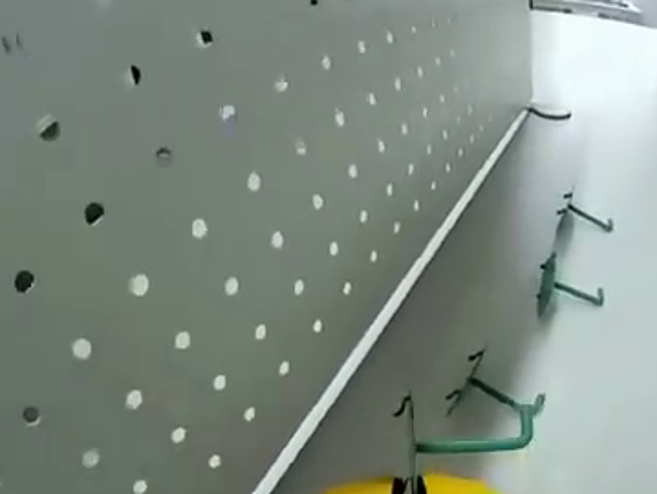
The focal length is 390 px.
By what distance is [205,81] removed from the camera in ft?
0.348

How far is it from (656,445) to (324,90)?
22.7 centimetres

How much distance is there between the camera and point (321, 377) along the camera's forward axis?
190 mm

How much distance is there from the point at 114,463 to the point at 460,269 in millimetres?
228

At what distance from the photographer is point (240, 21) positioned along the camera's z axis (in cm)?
10.8

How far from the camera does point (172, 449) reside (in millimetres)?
119

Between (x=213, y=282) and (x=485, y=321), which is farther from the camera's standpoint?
(x=485, y=321)

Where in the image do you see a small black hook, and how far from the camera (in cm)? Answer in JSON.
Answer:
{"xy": [548, 114], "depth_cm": 41.7}

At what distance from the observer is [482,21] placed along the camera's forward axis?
0.257m

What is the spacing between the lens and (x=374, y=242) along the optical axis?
0.205m

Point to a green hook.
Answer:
[480,445]

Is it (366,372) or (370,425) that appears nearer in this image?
(370,425)

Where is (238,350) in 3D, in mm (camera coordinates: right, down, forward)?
(-35, 38, 141)

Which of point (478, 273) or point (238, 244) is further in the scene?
point (478, 273)

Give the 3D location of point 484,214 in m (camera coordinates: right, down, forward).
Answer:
(0.122, -0.027, 0.289)

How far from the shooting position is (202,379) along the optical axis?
128 mm

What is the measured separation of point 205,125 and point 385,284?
14.7cm

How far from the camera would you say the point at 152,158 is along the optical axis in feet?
0.326

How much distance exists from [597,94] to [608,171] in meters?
0.269

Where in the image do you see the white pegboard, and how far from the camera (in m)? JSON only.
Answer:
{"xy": [178, 123], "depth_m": 0.103}
